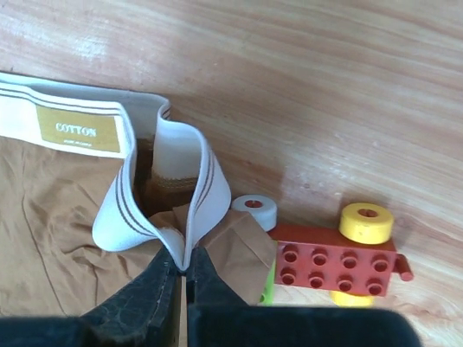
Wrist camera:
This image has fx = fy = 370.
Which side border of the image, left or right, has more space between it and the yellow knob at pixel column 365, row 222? Left.
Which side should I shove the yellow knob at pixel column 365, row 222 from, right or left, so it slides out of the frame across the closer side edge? Left.
